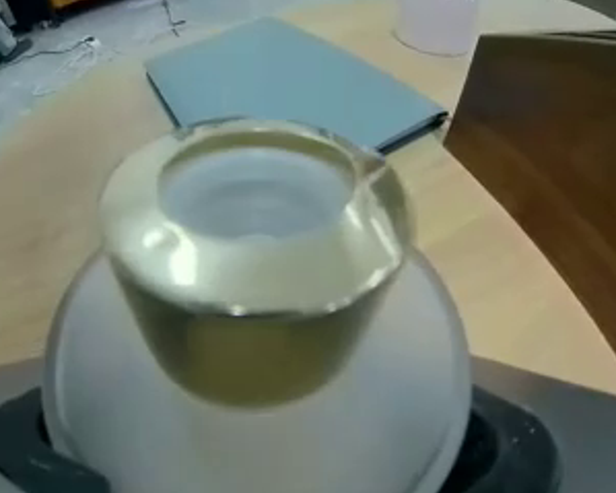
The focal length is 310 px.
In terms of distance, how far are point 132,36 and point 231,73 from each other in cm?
185.0

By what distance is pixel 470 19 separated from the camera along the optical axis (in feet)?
0.677

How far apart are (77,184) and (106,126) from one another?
62 millimetres

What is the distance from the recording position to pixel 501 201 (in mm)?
149

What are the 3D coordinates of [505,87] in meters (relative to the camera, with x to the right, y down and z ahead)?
(0.091, -0.066, 0.118)

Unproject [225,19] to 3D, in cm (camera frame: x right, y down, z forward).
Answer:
(-43.9, -126.8, 140.9)

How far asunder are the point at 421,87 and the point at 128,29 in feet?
6.854

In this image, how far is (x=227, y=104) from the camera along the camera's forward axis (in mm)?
191

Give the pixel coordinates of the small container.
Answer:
[258, 362]

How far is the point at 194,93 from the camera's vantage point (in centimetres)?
20.0

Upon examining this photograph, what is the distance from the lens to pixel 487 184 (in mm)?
154

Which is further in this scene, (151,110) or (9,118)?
(9,118)

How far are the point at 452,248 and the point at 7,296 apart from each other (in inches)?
9.63

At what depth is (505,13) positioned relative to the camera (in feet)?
1.097

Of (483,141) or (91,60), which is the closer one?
(483,141)

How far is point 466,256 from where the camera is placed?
15.1cm

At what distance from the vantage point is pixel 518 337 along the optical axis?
131 millimetres
